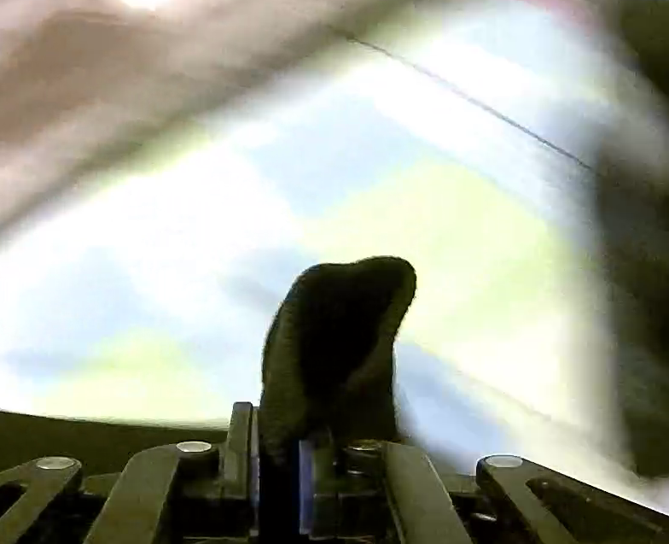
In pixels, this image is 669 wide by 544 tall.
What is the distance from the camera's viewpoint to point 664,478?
0.292 meters

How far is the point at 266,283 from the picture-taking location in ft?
1.542

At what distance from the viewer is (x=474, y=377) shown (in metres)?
0.371

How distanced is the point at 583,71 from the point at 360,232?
296 mm

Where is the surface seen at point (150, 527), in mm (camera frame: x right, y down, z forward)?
(-22, 32, 70)

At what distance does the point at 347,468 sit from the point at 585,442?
10.64 inches

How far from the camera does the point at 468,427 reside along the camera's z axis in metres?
0.348

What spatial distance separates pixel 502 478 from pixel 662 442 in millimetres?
268

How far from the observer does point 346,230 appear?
489 millimetres

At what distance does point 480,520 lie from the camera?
84mm

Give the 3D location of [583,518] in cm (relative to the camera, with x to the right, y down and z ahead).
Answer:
(3.6, 3.4, 7.9)

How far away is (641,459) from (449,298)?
0.557 ft

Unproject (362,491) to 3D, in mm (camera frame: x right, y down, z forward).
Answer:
(5, 34, 93)

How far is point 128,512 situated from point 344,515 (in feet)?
0.111

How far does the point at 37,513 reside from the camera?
0.070 meters

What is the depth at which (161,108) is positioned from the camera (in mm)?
647

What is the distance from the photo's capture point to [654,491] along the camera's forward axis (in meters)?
0.289
